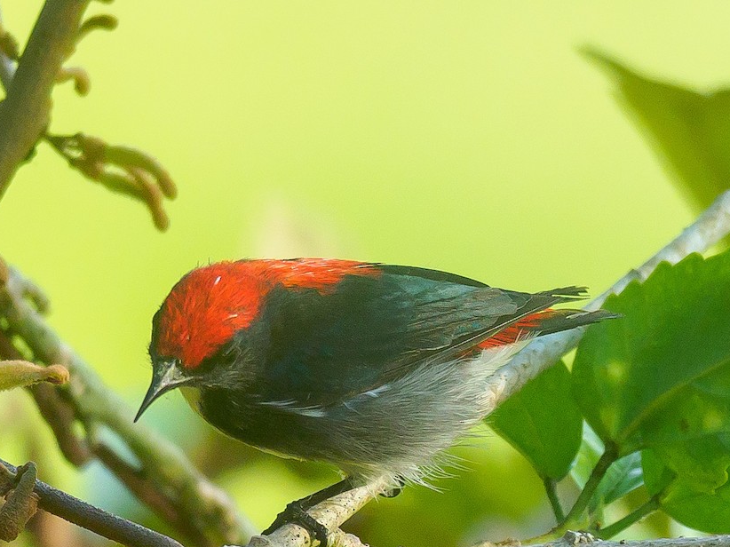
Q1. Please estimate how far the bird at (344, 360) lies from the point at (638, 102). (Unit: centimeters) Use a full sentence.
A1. The actual distance between the bird at (344, 360) and the point at (638, 102) is close to 7.8cm.

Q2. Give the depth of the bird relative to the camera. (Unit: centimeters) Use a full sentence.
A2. The z-distance from the camera to the bird is 28.0cm.

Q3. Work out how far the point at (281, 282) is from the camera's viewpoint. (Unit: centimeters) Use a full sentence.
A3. The range from the camera to the point at (281, 282) is 28.0cm.

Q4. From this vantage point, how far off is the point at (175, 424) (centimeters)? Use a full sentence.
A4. Relative to the camera, the point at (175, 424) sits at a depth of 33.6cm.

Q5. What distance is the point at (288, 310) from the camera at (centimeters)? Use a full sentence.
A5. Measured from the camera, the point at (288, 310) is 28.0cm away.

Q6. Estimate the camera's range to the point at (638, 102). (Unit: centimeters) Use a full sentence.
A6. From where the picture was taken, the point at (638, 102) is about 30.5cm away.

